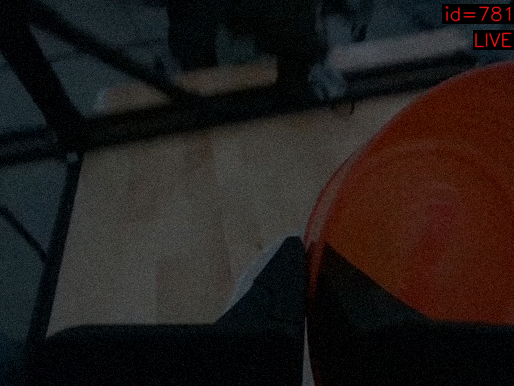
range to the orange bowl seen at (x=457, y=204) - 14 cm.
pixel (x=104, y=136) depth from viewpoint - 57 cm.
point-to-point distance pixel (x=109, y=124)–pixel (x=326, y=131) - 37 cm.
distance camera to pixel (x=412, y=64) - 63 cm.
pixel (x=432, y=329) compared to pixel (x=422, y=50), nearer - Pixel (x=432, y=329).
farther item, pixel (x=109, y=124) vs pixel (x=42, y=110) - Pixel (x=109, y=124).
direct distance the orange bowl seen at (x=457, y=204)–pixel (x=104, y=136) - 55 cm.
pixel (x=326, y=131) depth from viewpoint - 55 cm.
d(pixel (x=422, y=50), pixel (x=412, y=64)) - 6 cm.
